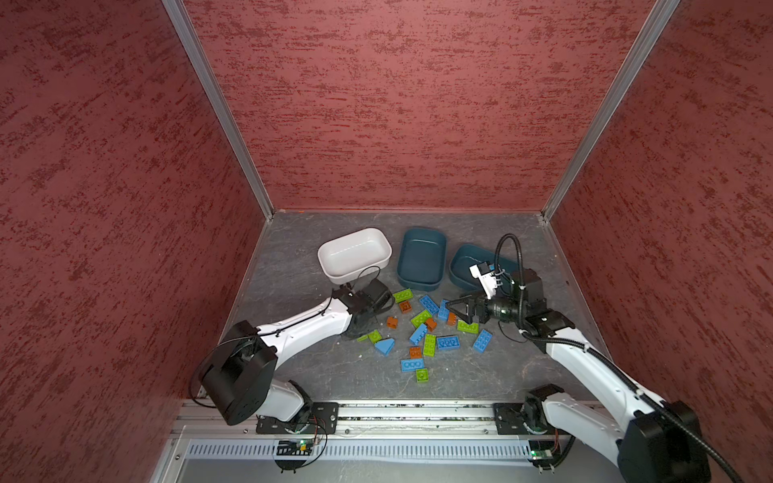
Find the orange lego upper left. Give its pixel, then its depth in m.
(405, 306), 0.957 m
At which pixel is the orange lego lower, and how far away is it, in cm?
(415, 353), 84.8 cm
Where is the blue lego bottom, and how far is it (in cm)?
(407, 365), 83.5 cm
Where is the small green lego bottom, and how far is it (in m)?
(422, 374), 0.840 m
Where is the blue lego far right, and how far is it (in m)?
(483, 340), 0.876 m
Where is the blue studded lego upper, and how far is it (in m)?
(442, 315), 0.929 m
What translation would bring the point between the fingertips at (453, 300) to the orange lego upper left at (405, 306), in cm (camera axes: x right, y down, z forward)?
-12.4, 5.4, 16.4
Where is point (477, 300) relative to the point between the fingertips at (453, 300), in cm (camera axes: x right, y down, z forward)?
4.1, -1.8, -8.8
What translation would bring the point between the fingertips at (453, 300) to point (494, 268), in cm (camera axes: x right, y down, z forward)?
8.7, -9.6, -7.6
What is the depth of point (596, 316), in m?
0.99
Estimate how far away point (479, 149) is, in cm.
105.0
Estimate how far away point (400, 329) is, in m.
0.92
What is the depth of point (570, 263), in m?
1.14
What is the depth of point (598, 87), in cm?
89.8
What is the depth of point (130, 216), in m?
0.62
